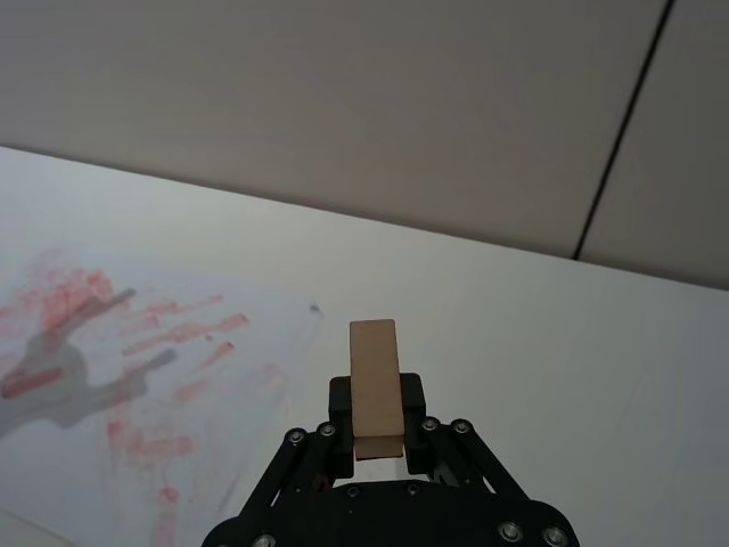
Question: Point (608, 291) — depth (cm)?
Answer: 34.4 centimeters

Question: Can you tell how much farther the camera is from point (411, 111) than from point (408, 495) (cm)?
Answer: 23.8 centimeters

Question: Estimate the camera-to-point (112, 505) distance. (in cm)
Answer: 28.3 centimeters

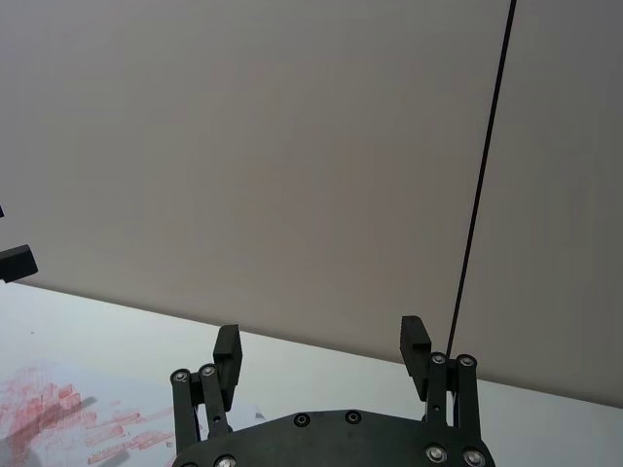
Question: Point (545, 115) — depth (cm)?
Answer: 31.1 centimeters

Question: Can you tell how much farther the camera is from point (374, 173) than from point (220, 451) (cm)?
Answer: 28.4 centimeters

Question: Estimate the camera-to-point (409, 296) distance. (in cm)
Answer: 41.0 centimeters

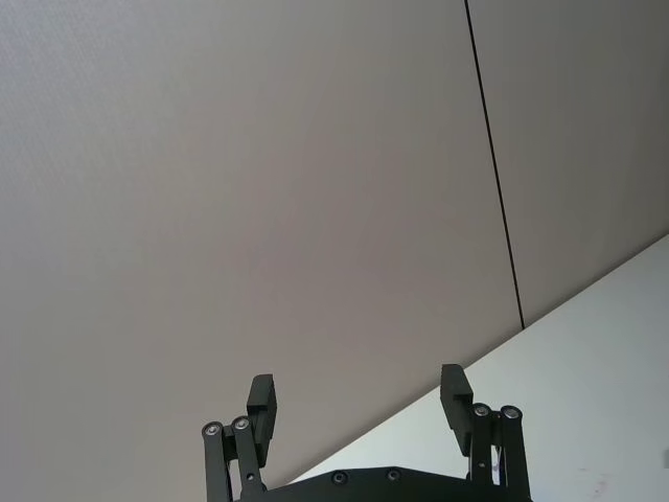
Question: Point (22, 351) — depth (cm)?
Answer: 29.2 centimeters

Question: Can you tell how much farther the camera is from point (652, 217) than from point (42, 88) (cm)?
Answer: 32.2 centimeters

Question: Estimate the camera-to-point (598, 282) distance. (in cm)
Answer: 54.9 centimeters

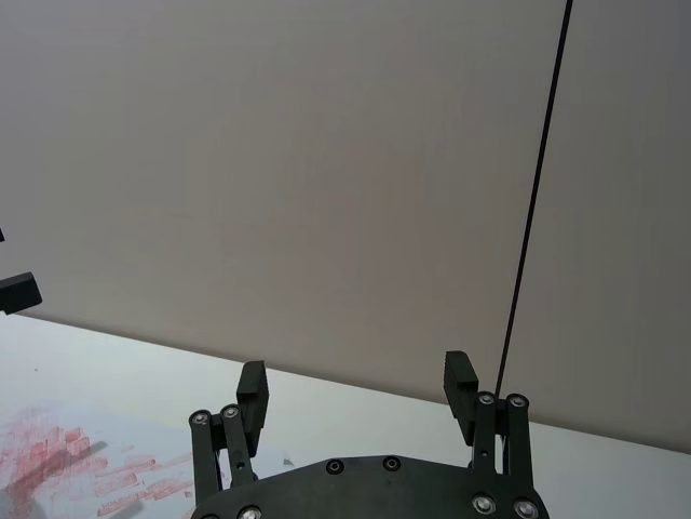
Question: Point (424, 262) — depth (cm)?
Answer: 39.7 centimeters

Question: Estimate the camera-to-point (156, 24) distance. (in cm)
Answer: 40.8 centimeters

